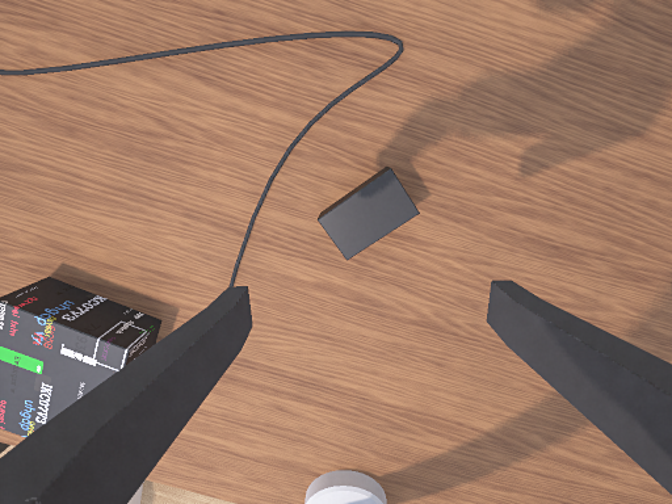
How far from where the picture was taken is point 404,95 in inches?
9.37

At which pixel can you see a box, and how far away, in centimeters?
[368, 213], 23.5 centimeters

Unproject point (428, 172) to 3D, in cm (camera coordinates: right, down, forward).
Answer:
(7.2, -6.2, 25.4)

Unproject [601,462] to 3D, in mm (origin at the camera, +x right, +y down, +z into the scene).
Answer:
(270, 214, 332)

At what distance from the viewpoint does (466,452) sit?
0.336m

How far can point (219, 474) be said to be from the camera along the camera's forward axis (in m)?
0.361

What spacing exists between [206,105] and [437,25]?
0.175 meters

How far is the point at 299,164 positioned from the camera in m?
0.256

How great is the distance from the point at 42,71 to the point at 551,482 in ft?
1.933

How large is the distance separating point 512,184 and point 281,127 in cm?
18.3

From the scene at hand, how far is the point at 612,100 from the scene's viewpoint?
233 mm

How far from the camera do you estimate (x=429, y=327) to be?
294 millimetres

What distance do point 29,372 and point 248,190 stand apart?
0.770 ft

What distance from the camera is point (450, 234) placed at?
268 millimetres

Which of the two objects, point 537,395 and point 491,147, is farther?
point 537,395

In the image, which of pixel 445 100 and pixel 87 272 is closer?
pixel 445 100

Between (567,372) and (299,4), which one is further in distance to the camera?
(299,4)

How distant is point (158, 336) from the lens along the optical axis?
1.018ft
